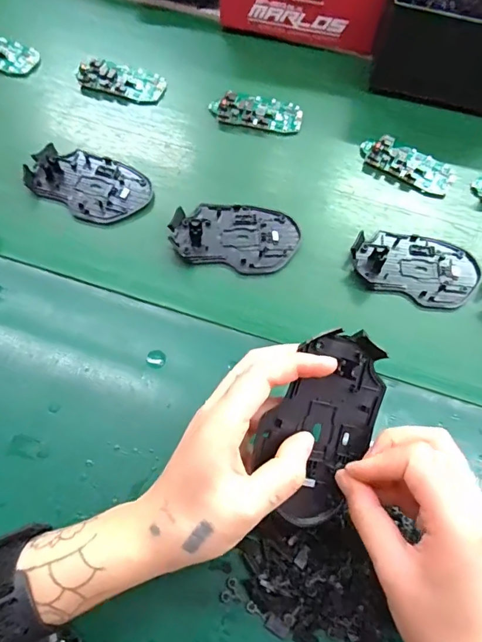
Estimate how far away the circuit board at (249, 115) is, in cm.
47.6
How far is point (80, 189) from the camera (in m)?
0.415
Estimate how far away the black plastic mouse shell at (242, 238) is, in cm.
40.3
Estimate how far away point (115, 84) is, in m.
0.480
